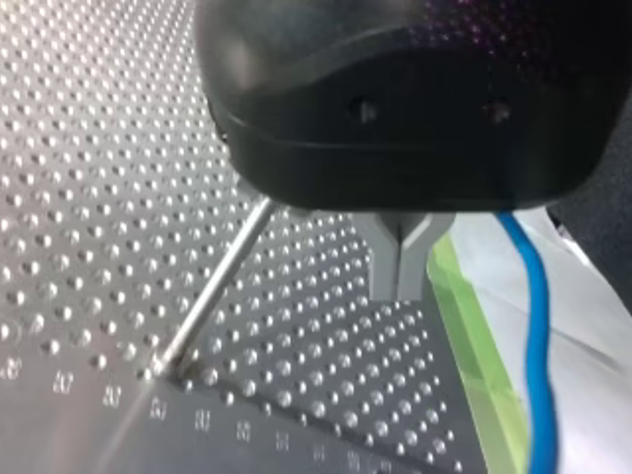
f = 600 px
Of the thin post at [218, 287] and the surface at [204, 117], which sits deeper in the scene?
the surface at [204, 117]
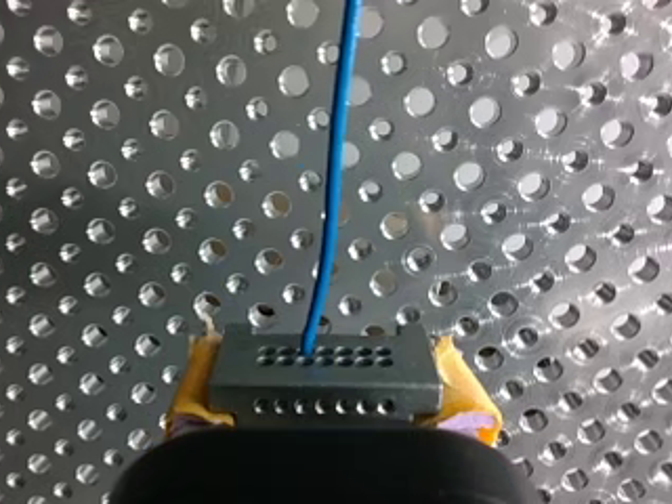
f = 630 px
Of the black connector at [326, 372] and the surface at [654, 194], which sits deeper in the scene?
the surface at [654, 194]
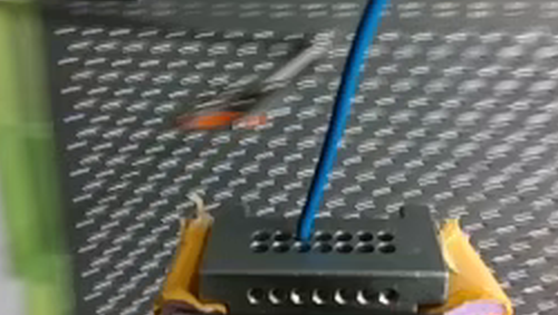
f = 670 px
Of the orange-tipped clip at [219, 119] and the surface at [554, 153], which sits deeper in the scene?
the surface at [554, 153]
